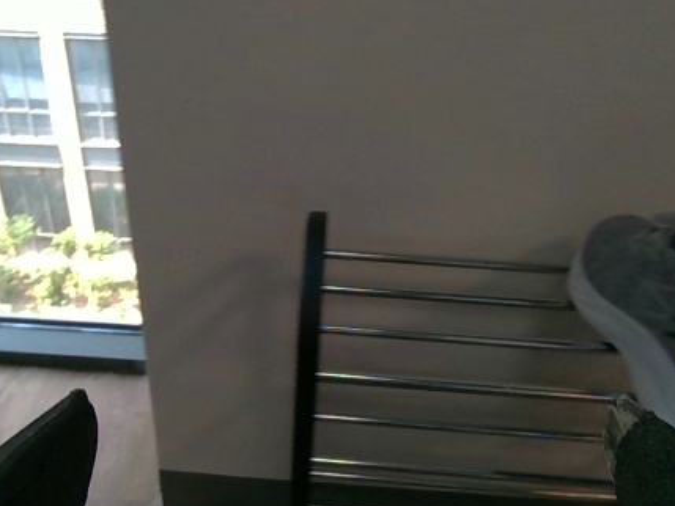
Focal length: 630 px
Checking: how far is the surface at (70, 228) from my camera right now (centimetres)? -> 105.3 cm or so.
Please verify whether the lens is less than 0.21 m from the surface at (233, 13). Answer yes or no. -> No
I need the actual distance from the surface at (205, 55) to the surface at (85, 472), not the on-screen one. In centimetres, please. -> I'd say 46.6 cm.
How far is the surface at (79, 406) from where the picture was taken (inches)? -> The camera is 3.5 in from the surface at (79, 406).
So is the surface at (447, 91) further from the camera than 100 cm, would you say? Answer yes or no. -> No
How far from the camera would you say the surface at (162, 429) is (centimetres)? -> About 76.7 cm.
